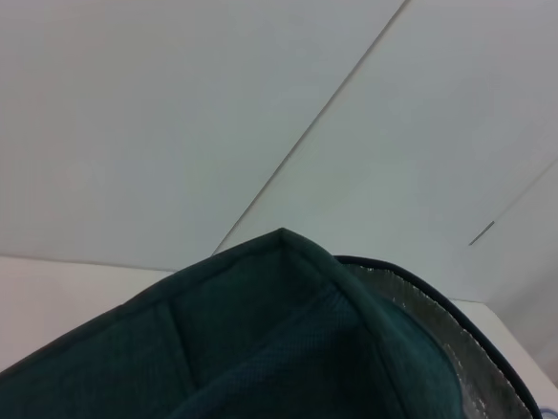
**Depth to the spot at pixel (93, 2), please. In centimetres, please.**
32.2 cm.

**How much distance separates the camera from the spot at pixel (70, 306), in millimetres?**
435 mm.

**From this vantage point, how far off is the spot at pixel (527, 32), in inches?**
19.6 in.

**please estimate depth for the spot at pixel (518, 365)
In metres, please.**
0.865 m.

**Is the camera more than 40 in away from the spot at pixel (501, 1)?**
No.

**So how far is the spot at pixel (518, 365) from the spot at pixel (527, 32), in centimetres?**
54.9 cm.

